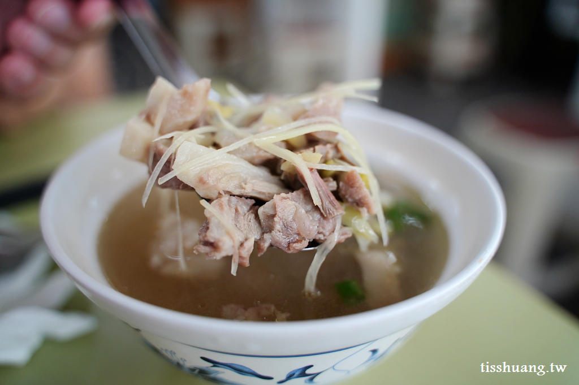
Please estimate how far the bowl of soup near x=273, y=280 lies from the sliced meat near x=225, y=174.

3.9 cm.

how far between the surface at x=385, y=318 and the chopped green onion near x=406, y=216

8.6 cm.

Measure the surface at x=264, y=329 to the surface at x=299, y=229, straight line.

3.5 cm.

